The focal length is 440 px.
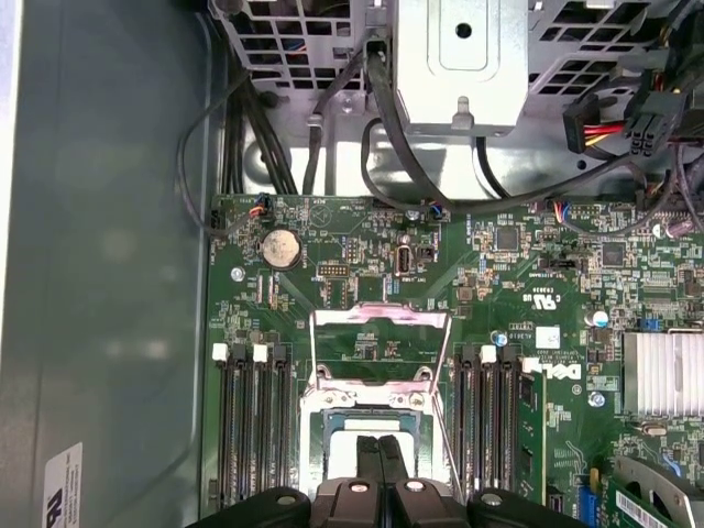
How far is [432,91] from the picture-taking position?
0.158m

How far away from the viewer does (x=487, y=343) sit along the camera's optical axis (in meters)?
0.234

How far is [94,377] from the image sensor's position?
5.36 inches

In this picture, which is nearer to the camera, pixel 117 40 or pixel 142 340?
pixel 117 40

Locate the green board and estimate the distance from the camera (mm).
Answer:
(528, 265), 237 mm

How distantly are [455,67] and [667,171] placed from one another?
6.09 inches

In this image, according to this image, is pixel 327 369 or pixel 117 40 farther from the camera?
pixel 327 369

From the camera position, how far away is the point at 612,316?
23.5cm

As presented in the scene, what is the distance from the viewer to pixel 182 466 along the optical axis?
8.36 inches

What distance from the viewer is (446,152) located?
10.01 inches

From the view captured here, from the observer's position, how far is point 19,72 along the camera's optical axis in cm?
9.3

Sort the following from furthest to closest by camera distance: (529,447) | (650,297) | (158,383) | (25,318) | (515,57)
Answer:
(650,297) > (529,447) > (158,383) > (515,57) > (25,318)

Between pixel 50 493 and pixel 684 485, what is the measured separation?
226mm

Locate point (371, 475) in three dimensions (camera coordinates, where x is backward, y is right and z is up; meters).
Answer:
(-0.122, 0.005, -0.058)

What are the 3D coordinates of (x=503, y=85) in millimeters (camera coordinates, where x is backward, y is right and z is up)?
(-158, 55, 67)

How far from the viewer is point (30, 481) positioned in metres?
0.110

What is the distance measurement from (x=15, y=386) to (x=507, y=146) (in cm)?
24.8

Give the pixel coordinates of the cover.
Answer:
(381, 315)

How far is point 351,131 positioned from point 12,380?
204 millimetres
